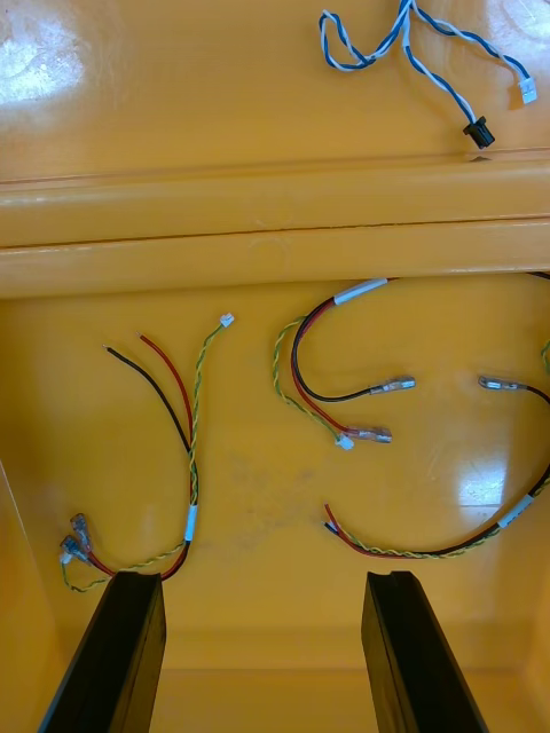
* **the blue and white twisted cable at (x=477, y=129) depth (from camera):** 170 mm.
